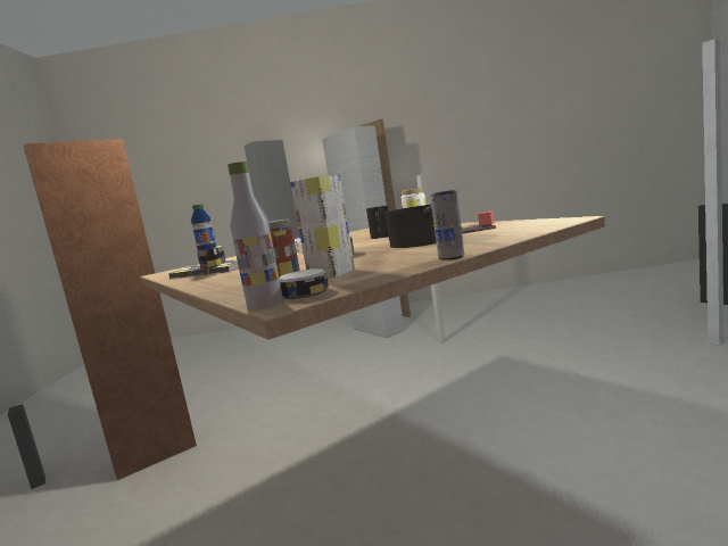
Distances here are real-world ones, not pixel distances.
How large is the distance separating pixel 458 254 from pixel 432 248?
0.196 meters

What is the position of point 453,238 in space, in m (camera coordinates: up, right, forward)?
(0.068, 0.175, 0.872)

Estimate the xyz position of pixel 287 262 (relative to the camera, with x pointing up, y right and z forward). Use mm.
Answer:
(22, -158, 918)

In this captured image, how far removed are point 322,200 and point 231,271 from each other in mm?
494

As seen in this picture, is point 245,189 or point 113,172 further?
point 113,172

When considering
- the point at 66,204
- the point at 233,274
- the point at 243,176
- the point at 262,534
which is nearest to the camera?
the point at 243,176

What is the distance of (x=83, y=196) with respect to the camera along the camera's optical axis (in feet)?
5.722

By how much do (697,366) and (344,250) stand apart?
200.8 centimetres

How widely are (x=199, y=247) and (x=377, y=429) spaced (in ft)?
3.750

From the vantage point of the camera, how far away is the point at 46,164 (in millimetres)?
1670

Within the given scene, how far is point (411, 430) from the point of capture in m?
1.900

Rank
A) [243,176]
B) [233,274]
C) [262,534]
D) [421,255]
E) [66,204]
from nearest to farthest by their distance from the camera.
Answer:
[243,176] < [421,255] < [233,274] < [262,534] < [66,204]

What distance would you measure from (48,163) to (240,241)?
144.2 cm

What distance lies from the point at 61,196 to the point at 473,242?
157.1 centimetres

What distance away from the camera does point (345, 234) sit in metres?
0.921

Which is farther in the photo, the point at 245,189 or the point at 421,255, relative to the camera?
the point at 421,255

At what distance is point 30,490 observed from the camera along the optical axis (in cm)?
189.7

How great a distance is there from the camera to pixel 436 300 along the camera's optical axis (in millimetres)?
2809

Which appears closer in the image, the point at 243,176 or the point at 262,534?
the point at 243,176

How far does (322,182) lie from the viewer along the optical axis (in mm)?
863

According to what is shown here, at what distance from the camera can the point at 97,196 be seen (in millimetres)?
1770

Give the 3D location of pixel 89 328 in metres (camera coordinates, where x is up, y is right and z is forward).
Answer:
(-0.220, -1.097, 1.779)

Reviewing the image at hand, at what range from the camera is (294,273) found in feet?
2.598
